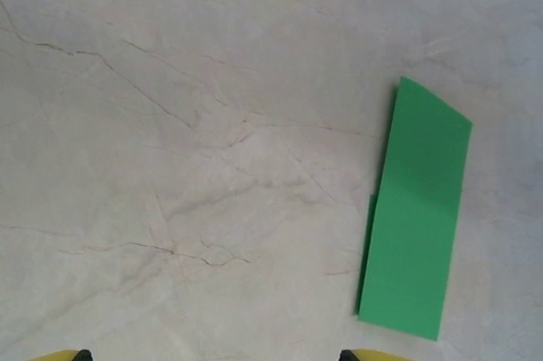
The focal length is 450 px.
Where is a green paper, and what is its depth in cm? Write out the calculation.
Position in the image: (410, 243)
Edges: (396, 329), (432, 94)
Apparent size = sqrt((432 - 396)^2 + (329 - 94)^2) = 238 px
Real size: about 19.7 cm
Distance = focal length * real size / apparent size = 450 * 19.7 / 238 = 37.2 cm
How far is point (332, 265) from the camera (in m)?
0.301
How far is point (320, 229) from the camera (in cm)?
29.5
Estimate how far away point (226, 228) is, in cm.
25.0
